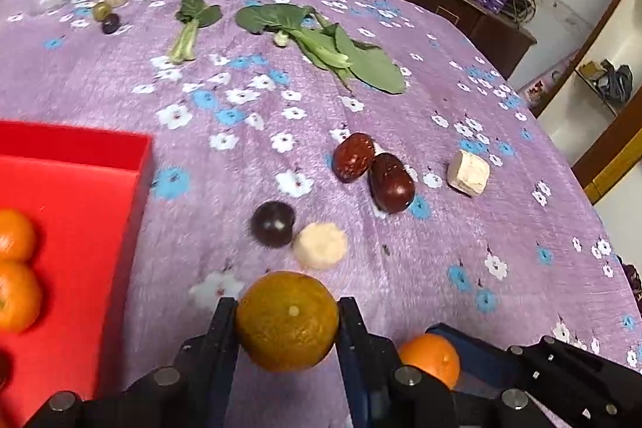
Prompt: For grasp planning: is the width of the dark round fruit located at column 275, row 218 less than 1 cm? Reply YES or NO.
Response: NO

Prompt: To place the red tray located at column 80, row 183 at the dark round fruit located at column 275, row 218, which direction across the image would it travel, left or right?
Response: right

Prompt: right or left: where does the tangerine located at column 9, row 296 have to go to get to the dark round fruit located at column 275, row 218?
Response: right

